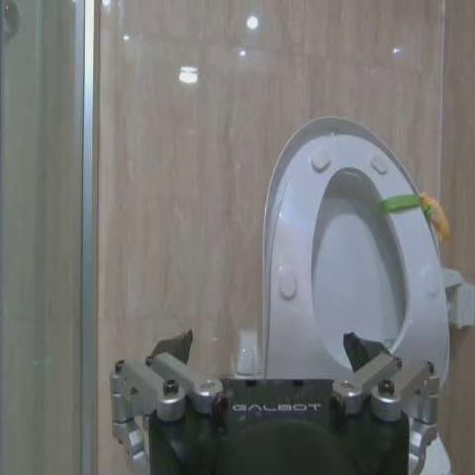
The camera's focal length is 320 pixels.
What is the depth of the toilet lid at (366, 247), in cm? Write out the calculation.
Actual size ≈ 35.7 cm
Edge pixels: (264, 246), (435, 249)
Apparent size = √((435 - 264)² + (249 - 246)²) = 171 px
Depth = focal length × actual size / apparent size = 320 × 35.7 / 171 = 66.8 cm
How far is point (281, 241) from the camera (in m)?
0.621
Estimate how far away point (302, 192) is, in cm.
65.1
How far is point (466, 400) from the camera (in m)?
0.966
